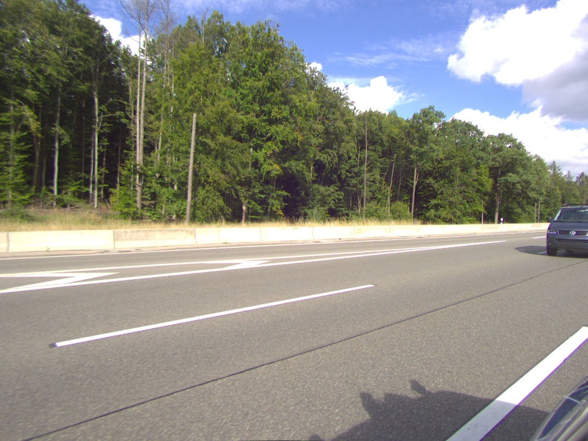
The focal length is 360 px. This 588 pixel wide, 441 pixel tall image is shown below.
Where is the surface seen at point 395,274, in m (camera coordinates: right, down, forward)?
(2.59, 1.32, 9.41)

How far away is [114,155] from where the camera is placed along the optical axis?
63.9 m

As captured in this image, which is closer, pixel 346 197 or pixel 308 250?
pixel 308 250

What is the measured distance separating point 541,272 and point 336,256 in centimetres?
602

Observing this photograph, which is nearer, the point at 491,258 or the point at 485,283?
the point at 485,283

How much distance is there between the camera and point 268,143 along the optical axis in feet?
145

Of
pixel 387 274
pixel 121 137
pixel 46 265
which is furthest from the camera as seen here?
pixel 121 137

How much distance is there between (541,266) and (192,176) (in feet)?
97.4

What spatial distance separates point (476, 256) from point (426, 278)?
6267 millimetres

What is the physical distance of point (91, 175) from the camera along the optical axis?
53544 millimetres

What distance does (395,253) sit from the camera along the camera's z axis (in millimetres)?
14374

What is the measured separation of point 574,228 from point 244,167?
110 feet

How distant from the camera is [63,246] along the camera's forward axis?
1383 cm

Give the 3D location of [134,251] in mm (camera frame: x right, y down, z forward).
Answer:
(-6370, 1186, 14353)

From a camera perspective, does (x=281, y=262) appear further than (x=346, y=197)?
No

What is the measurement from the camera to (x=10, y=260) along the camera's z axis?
11.3 metres

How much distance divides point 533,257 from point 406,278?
25.3ft

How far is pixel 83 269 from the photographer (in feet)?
30.7

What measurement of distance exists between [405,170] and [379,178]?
11133mm

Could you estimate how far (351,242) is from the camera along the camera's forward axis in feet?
65.4

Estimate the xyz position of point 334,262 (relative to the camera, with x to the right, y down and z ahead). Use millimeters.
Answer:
(1269, 1280, 11599)

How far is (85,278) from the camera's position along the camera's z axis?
812cm

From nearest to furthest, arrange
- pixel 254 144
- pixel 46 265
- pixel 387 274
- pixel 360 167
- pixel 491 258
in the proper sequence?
pixel 387 274, pixel 46 265, pixel 491 258, pixel 254 144, pixel 360 167
